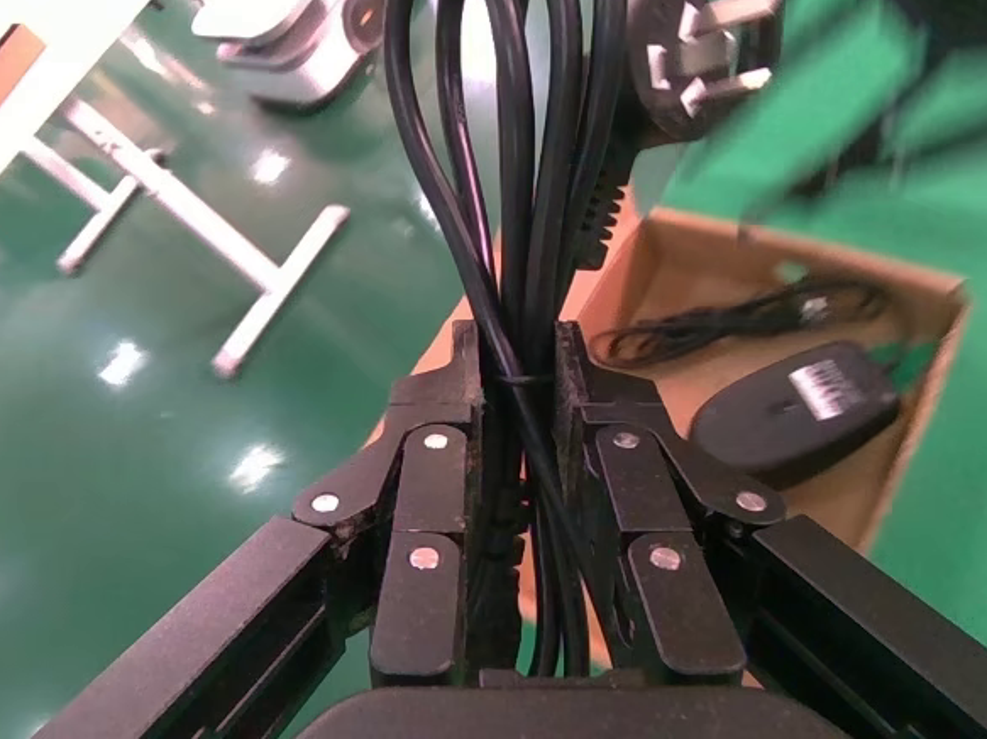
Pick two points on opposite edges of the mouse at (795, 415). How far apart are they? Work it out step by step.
Physical span ≈ 5.2 cm
Edges: (769, 367), (822, 465)
Apparent span = √((822 − 769)² + (465 − 367)²) = 111 px
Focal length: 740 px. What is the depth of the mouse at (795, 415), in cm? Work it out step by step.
Distance = focal length × physical span ÷ apparent span = 740 × 5.2 ÷ 111 = 34.7 cm
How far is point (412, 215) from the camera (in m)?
1.770
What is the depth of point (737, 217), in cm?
47.9
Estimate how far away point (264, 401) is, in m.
1.653
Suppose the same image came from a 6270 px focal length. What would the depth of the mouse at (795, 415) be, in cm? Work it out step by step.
Distance = focal length × physical span ÷ apparent span = 6270 × 5.2 ÷ 111 = 293.7 cm
